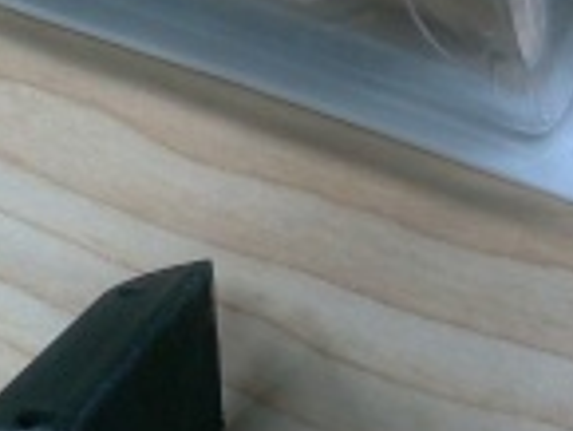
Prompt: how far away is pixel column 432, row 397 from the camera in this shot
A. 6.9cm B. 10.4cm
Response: B. 10.4cm

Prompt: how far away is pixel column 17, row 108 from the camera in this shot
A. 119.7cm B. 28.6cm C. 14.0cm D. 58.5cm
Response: C. 14.0cm

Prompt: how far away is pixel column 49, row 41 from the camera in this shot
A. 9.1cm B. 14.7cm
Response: B. 14.7cm

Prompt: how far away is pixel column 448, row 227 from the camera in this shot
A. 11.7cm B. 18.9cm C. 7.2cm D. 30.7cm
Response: A. 11.7cm

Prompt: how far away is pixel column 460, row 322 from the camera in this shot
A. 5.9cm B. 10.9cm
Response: B. 10.9cm

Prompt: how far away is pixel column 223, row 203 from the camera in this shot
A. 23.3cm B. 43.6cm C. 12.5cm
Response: C. 12.5cm

